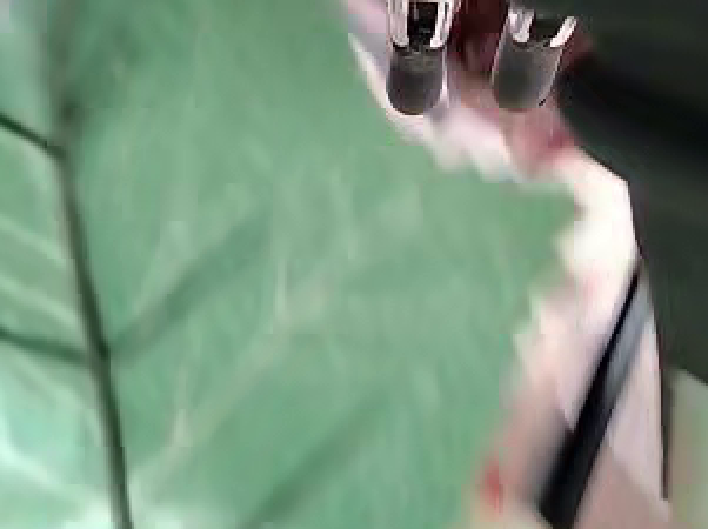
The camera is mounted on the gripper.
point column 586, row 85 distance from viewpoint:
0.062 m
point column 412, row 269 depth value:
0.089 m
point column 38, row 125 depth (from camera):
0.082 m
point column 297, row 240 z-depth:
0.088 m
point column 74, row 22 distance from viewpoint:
0.077 m
